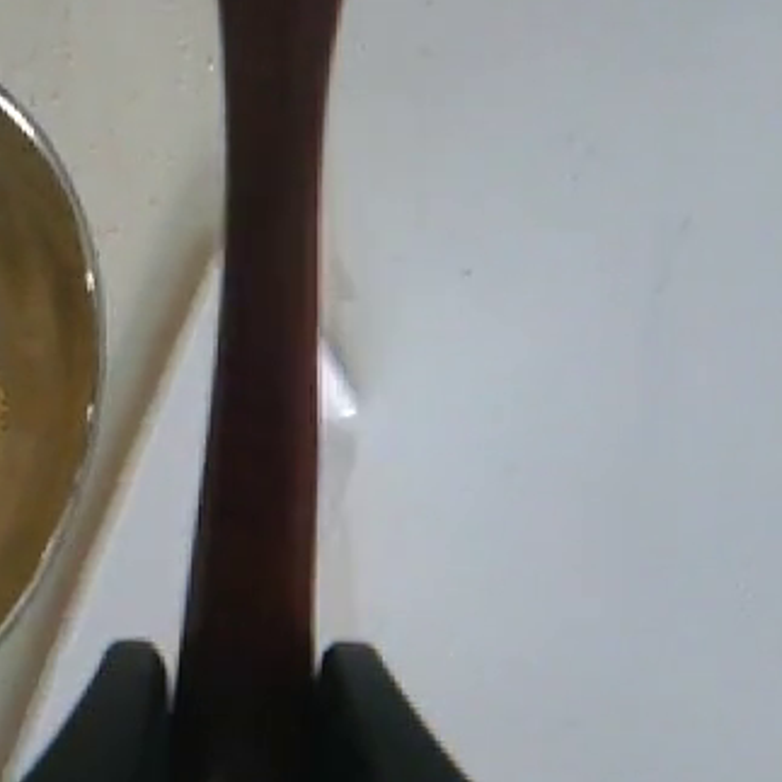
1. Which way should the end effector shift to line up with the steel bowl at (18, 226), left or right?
left
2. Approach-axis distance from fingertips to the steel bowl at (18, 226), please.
0.169m
